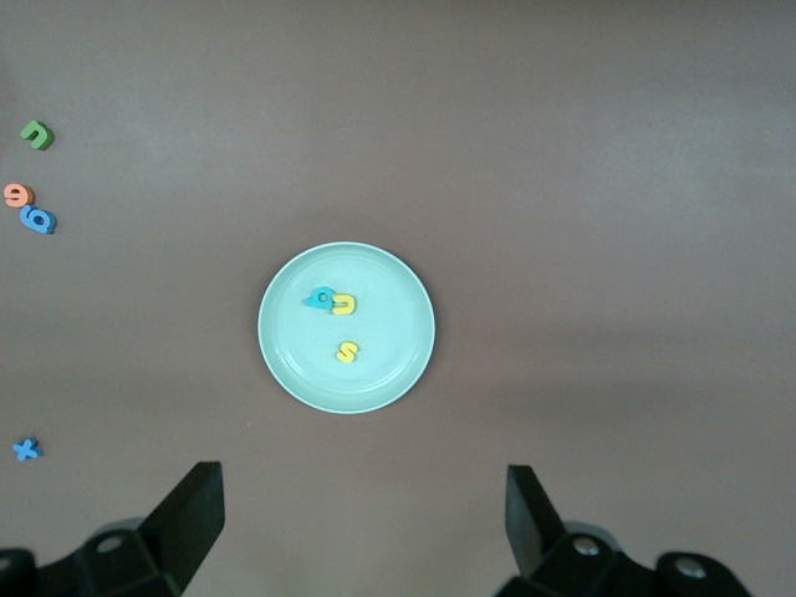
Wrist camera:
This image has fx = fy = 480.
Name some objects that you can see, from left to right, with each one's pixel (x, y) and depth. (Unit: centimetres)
orange letter: [16, 195], 52.8 cm
green letter: [41, 137], 51.7 cm
yellow letter: [347, 301], 55.3 cm
yellow letter: [348, 350], 56.3 cm
turquoise plate: [366, 360], 56.8 cm

